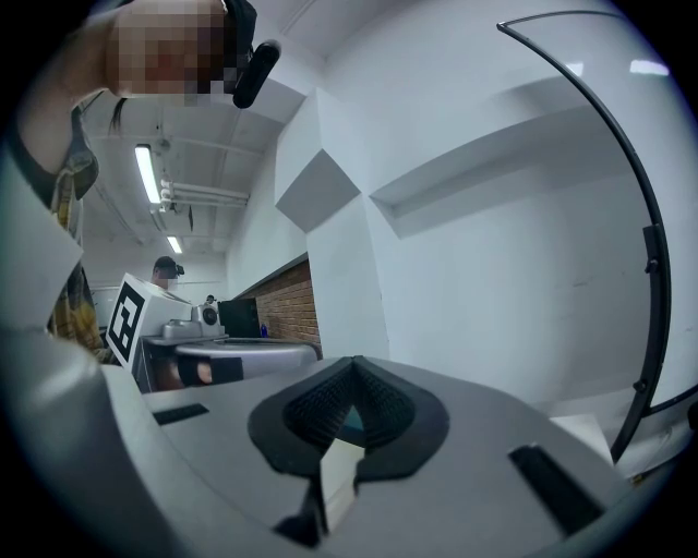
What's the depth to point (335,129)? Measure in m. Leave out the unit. 0.497
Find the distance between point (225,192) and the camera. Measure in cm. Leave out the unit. 182.7
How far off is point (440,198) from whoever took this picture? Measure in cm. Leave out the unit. 50.0
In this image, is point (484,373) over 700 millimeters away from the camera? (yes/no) No.
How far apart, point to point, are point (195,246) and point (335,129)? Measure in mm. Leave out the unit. 4869
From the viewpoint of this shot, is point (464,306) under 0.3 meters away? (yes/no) No.
